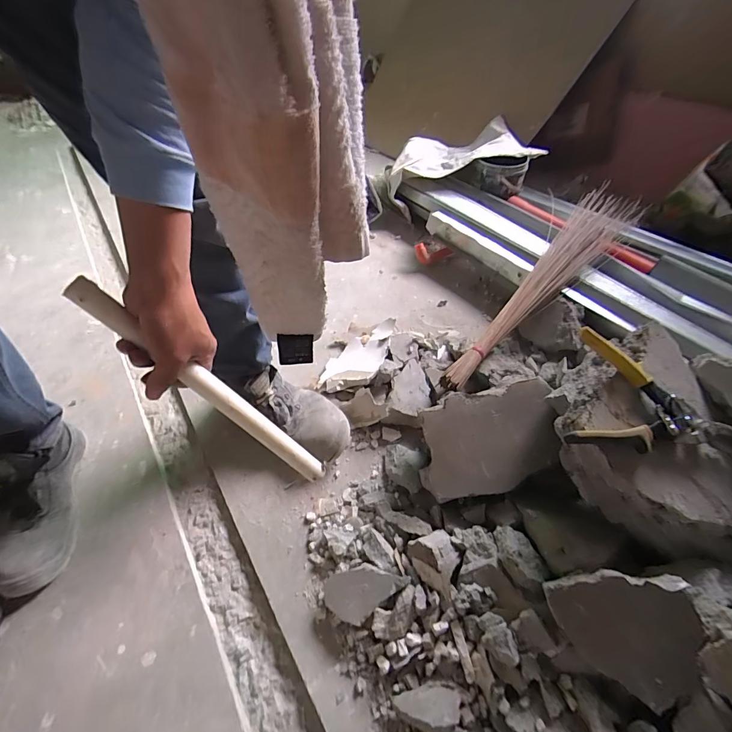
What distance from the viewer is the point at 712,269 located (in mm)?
995

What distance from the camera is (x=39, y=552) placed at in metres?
0.542

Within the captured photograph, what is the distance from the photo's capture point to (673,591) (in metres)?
0.410

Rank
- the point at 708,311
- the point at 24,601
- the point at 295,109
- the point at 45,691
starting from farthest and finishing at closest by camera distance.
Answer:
the point at 708,311 > the point at 24,601 > the point at 45,691 > the point at 295,109

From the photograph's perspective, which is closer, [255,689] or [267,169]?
[267,169]

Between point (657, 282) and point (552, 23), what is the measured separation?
1.155 m

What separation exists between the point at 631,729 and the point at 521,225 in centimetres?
101.2

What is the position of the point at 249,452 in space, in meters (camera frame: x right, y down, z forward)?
(-0.221, 0.164, 0.716)

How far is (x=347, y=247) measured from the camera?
0.211 m

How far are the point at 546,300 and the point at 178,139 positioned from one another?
29.77 inches

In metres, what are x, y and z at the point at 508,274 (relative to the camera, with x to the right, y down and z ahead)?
(0.374, -0.239, 0.995)

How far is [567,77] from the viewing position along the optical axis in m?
1.338

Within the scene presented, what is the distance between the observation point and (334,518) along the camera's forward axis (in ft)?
2.023

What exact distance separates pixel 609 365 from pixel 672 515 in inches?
7.74

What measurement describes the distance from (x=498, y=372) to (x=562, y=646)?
0.454 m

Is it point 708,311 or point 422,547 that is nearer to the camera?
point 422,547

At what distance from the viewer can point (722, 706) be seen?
38.4 centimetres

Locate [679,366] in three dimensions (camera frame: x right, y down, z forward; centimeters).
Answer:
(47.0, 0.0, 56.9)

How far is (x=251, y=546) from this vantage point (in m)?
0.594

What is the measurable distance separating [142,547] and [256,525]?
0.177 meters

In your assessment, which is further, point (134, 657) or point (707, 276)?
point (707, 276)

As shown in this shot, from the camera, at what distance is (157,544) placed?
0.600m

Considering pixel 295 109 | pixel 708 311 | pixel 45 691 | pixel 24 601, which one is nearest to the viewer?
pixel 295 109
